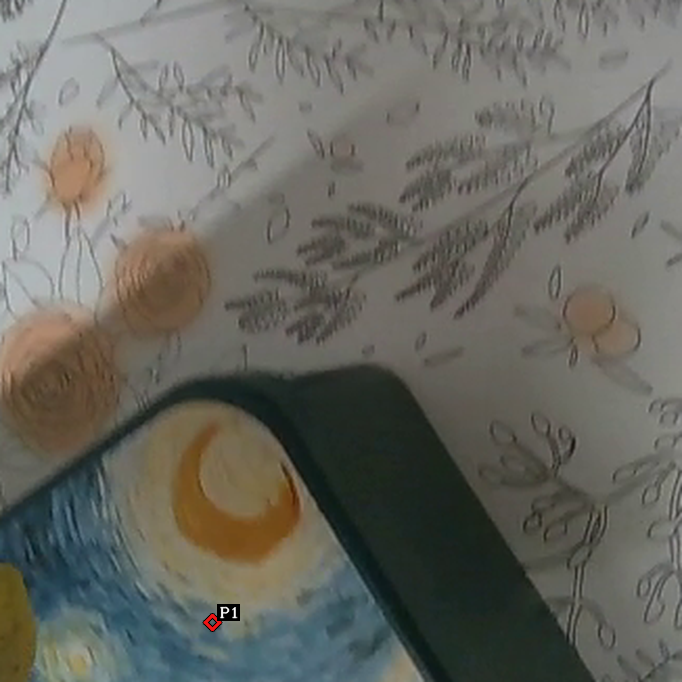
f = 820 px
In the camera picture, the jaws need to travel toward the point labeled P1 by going down.
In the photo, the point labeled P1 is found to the left of the gripper.
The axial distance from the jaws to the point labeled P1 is 1.6 cm.
